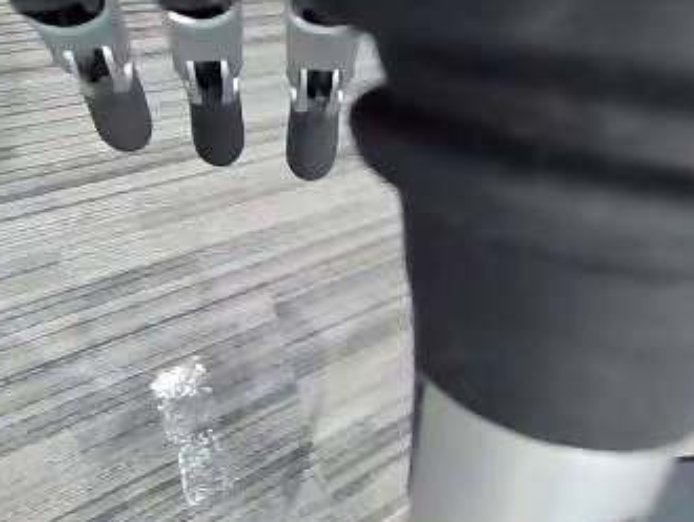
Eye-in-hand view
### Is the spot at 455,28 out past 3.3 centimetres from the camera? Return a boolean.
true

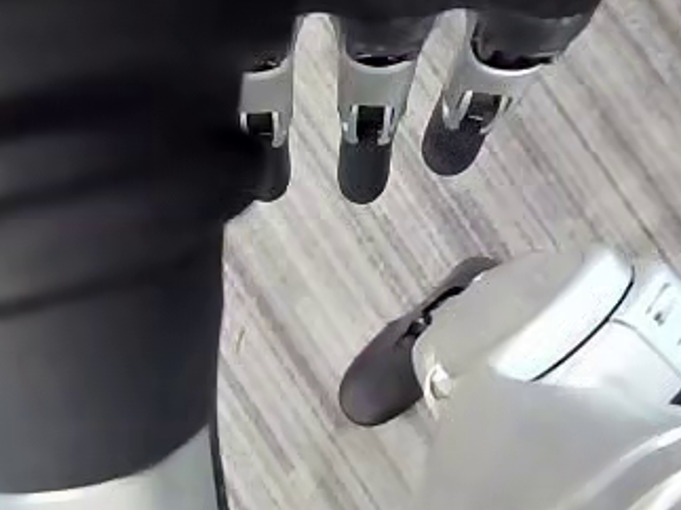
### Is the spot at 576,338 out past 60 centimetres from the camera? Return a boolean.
false

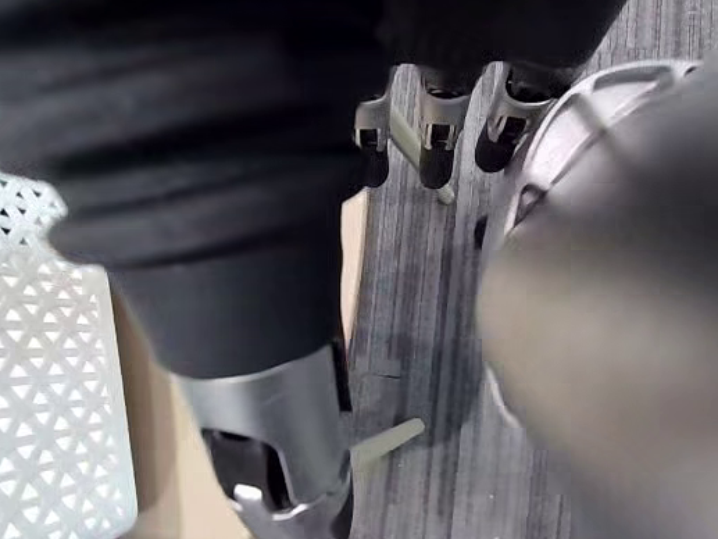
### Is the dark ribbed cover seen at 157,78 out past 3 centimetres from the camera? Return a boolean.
true

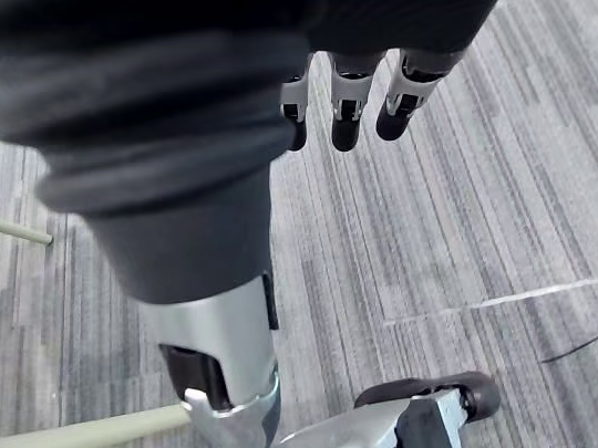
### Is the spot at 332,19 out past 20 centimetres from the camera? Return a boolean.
false

